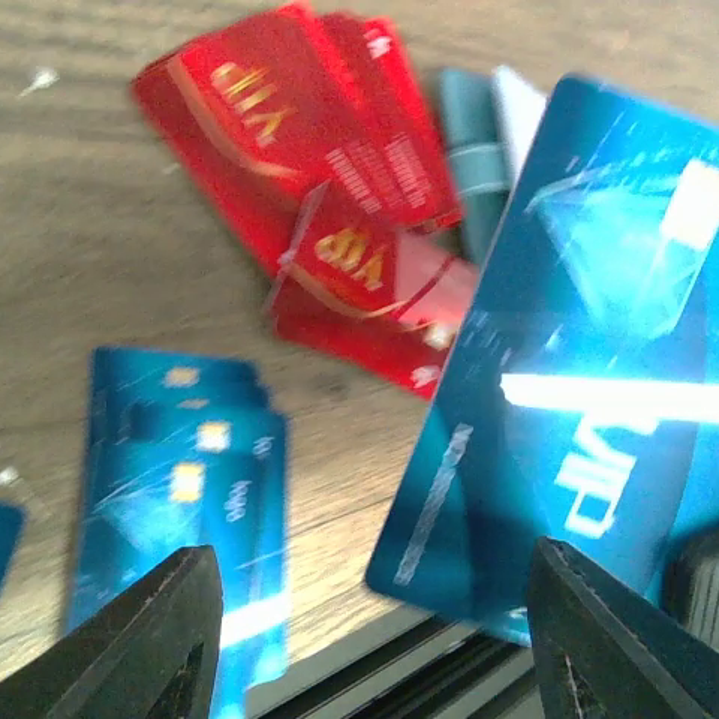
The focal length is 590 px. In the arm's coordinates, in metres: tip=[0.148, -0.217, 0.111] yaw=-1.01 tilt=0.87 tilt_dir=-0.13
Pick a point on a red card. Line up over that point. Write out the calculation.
Red card: at (370, 45)
Going straight down, the gripper lands at: (375, 578)
Gap right in the picture ≈ 0.066 m
Gap up in the picture ≈ 0.190 m
Picture right, in the arm's axes = (cos(yaw), sin(yaw)) = (cos(-1.01), sin(-1.01)) = (0.532, -0.847)
Picture up, in the arm's axes = (-sin(yaw), cos(yaw)) = (0.847, 0.532)
Move = gap right · picture right + gap up · picture up = 0.066 · (0.532, -0.847) + 0.190 · (0.847, 0.532) = (0.196, 0.045) m
Target = tip + move = (0.148, -0.217) + (0.196, 0.045) = (0.344, -0.172) m
Distance to move = √(0.196² + 0.045²) = 0.201 m
Lined up to begin with (within 0.02 m)? 0.201 ≥ 0.02, so no
